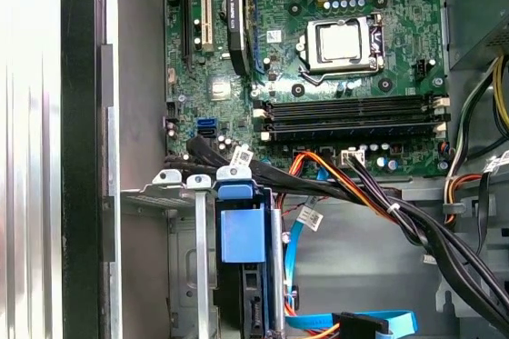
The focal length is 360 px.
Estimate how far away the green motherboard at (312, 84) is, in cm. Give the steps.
Actual size ≈ 24.4 cm
Opposite edges: (167, 84), (444, 84)
Apparent size = 444 − 167 = 277 px
Depth = focal length × actual size / apparent size = 360 × 24.4 / 277 = 31.7 cm
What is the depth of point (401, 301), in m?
0.320
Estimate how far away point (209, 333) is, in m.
0.183
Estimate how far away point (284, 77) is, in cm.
32.2
